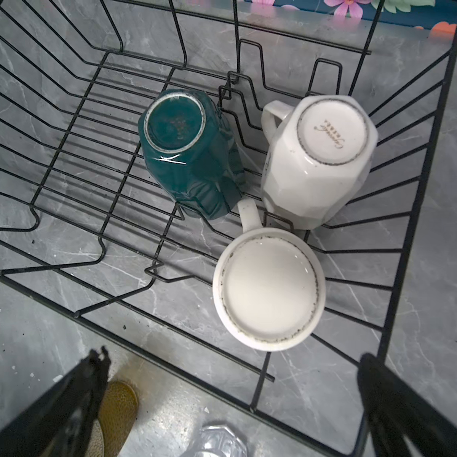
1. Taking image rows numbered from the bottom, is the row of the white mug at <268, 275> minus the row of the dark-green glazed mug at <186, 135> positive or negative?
negative
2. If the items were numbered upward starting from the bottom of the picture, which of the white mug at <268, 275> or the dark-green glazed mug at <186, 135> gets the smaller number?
the white mug
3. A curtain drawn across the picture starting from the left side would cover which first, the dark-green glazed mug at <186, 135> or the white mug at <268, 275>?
the dark-green glazed mug
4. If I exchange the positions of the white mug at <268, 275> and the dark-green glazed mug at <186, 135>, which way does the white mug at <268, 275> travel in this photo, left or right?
left
